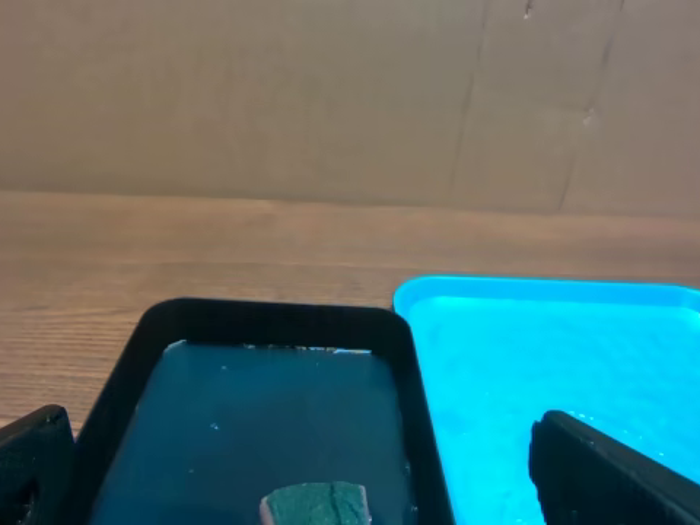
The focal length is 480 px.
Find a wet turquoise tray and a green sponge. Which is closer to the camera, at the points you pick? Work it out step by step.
Wet turquoise tray: pixel (638, 356), depth ≈ 36.2 cm
Green sponge: pixel (309, 503), depth ≈ 22.3 cm
Depths: 22.3 < 36.2
Answer: green sponge
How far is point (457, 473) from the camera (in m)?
0.272
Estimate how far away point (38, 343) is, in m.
0.359
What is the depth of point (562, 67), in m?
0.530
